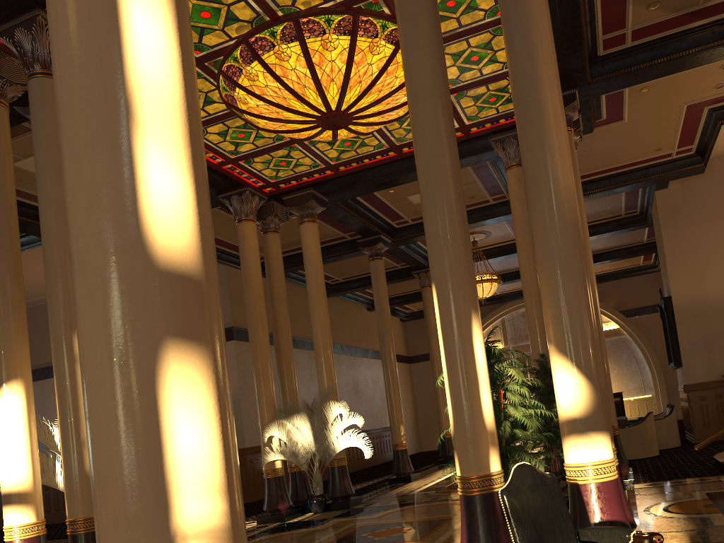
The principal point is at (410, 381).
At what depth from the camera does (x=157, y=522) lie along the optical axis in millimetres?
1394

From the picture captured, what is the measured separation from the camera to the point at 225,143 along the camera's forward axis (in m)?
9.78

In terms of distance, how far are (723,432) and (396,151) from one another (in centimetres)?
720

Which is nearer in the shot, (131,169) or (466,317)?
(131,169)

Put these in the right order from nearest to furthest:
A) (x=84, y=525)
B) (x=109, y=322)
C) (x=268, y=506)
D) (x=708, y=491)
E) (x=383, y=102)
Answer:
(x=109, y=322) < (x=84, y=525) < (x=708, y=491) < (x=383, y=102) < (x=268, y=506)

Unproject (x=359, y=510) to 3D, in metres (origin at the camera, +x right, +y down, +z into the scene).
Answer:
(-0.84, 2.22, 10.52)

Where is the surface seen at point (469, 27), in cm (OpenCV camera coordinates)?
(67, -444, 771)

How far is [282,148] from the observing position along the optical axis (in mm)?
10202

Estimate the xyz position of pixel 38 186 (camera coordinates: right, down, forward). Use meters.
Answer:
(-3.72, -1.93, 6.11)

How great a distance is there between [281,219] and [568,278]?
854 cm

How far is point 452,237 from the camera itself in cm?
473

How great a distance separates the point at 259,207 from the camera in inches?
459

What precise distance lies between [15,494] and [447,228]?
5001mm

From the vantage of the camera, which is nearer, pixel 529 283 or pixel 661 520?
pixel 661 520

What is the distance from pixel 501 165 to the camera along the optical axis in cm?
1152

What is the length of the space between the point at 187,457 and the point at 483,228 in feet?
51.3

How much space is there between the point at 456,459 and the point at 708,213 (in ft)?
39.4

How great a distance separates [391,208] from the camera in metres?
13.8

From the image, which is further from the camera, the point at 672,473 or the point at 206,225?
the point at 672,473

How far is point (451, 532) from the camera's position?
7.40m

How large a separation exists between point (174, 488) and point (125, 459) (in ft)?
0.42

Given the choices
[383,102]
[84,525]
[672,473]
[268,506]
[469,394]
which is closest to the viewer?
[469,394]

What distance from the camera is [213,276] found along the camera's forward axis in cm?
159
